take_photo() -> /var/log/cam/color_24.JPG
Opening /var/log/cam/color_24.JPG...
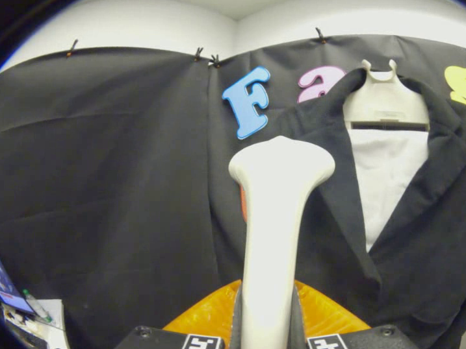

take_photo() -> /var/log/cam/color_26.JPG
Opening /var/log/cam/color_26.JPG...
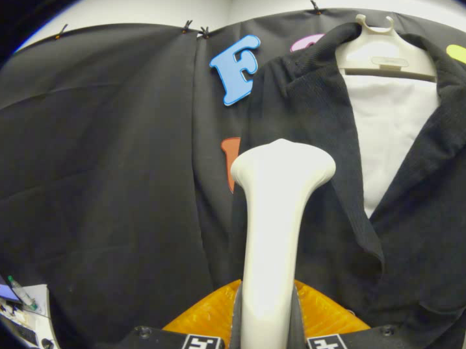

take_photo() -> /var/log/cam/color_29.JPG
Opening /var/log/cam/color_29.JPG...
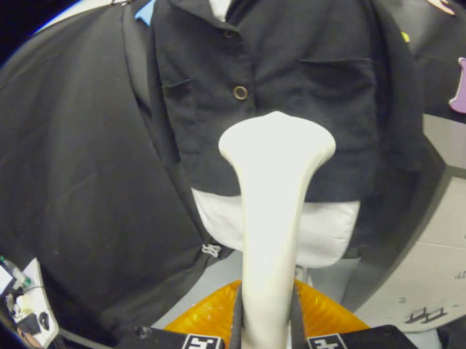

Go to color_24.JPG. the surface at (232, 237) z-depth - 94 cm
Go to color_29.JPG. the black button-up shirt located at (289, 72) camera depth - 24 cm
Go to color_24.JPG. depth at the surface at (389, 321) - 16 cm
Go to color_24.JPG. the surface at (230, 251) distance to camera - 97 cm
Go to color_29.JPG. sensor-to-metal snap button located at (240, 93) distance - 29 cm
